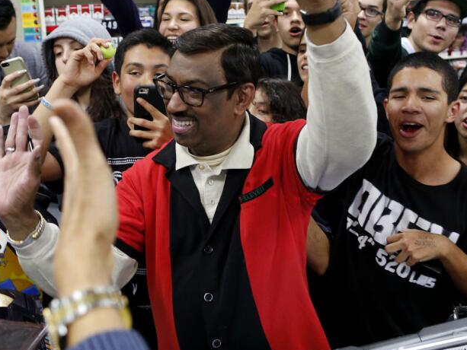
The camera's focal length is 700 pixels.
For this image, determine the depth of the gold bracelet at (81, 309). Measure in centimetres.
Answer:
~52.6 centimetres
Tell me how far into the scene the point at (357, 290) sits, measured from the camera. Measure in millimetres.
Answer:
~1455 millimetres
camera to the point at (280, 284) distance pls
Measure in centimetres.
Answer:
~116.6 centimetres
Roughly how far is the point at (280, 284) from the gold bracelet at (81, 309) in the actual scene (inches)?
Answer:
~26.3 inches
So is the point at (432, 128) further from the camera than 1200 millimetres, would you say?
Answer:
yes
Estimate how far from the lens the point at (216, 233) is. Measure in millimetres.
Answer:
~1170 millimetres
